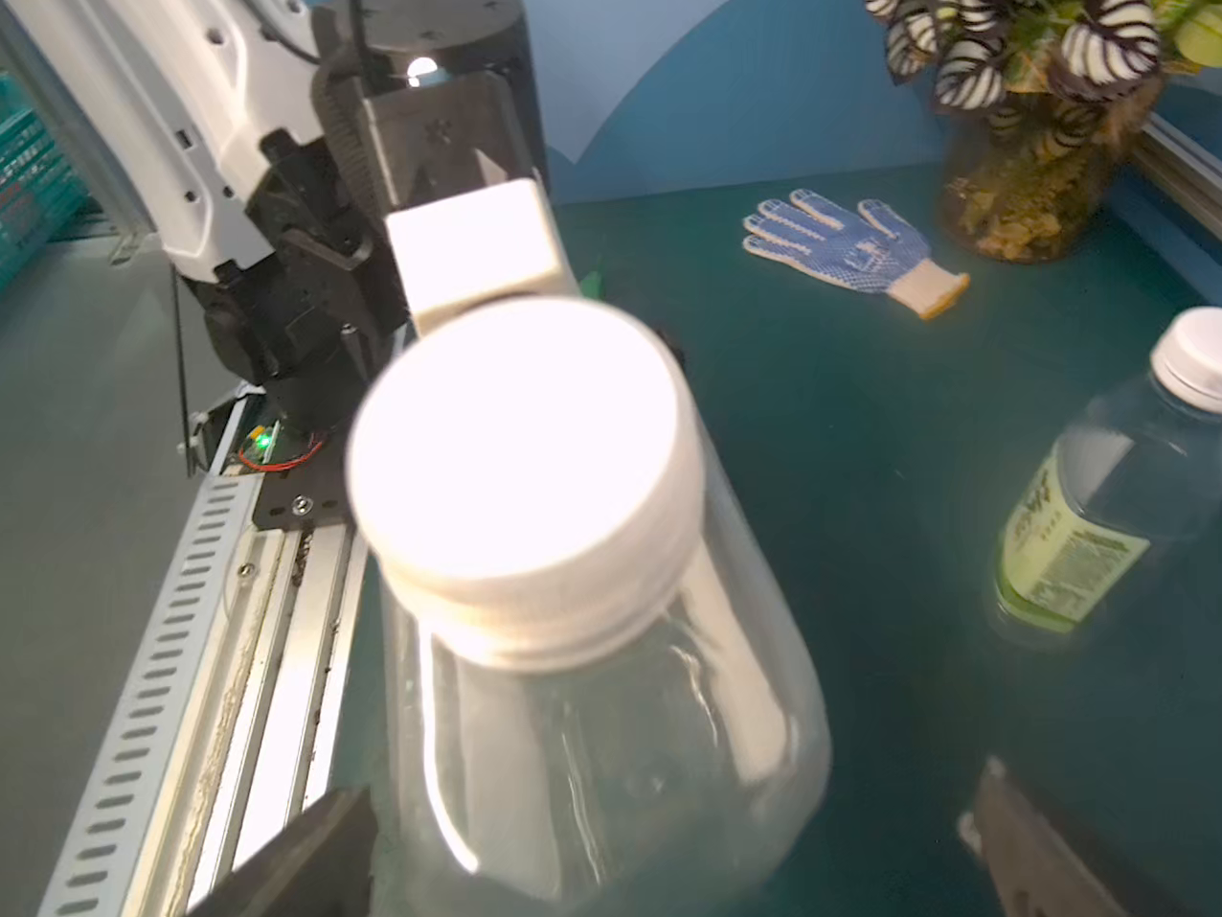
Can the hand, opened 2.5 cm, get around the white bottle cap seen at column 523, row 448? (Y/N)
N

Looking at this photo, is the white bottle cap seen at column 523, row 448 or the potted plant farther from where the picture was taken? Answer in a sentence.
From the camera's viewpoint, the farther of the white bottle cap seen at column 523, row 448 and the potted plant is the potted plant.

